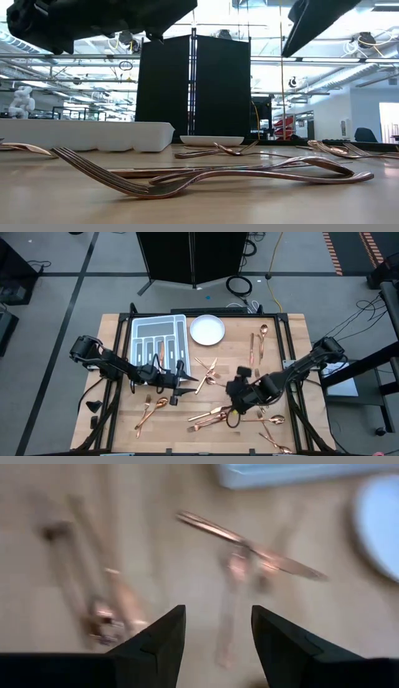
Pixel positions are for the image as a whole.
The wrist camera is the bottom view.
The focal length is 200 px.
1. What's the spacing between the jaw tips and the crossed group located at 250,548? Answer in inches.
7.7 inches
